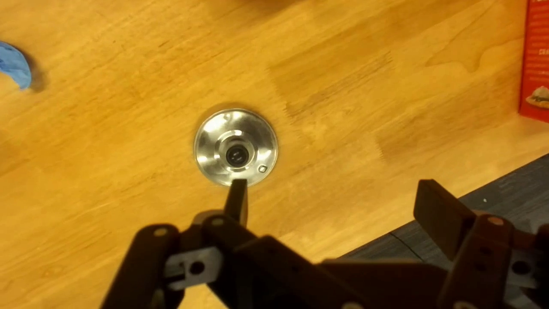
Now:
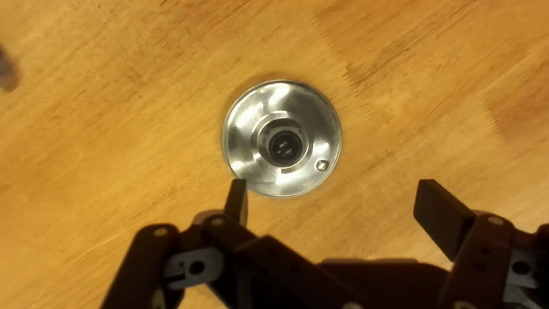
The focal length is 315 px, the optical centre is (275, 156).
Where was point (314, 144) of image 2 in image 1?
[258, 154]
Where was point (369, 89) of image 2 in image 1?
[300, 121]
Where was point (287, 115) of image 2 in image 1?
[241, 133]
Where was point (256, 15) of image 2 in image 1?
[226, 62]
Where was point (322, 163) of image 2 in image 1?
[263, 167]
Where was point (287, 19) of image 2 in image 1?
[248, 67]
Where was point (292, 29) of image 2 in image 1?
[251, 74]
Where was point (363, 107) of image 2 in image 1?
[295, 132]
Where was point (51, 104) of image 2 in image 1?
[69, 105]
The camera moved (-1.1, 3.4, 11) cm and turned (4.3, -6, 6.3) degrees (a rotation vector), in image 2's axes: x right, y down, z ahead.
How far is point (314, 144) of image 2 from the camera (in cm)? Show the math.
Same point in image 1: (258, 154)
Lens distortion: small
With the camera's turn undone = (258, 154) rotated by (-4.3, 6, -6.3) degrees = (292, 178)
Disparity in y = 178 − 144 = 34 px
Pixels from centre = 178 − 156 = 22 px
Depth = (focal length × move down − pixels from centre × move ahead) ÷ disparity = (315 × 3.4 − 22 × 11) ÷ 34 = (1071 − 242) ÷ 34 = 829 ÷ 34 = 24.4 cm
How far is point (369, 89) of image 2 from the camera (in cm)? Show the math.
Same point in image 1: (300, 121)
Lens distortion: small
With the camera's turn undone = (300, 121) rotated by (-4.3, 6, -6.3) degrees = (331, 140)
Disparity in y = 140 − 89 = 51 px
Pixels from centre = 140 − 156 = -16 px
Depth = (focal length × move down − pixels from centre × move ahead) ÷ disparity = (315 × 3.4 − (-16) × 11) ÷ 51 = (1071 − (-176)) ÷ 51 = 1247 ÷ 51 = 24.5 cm
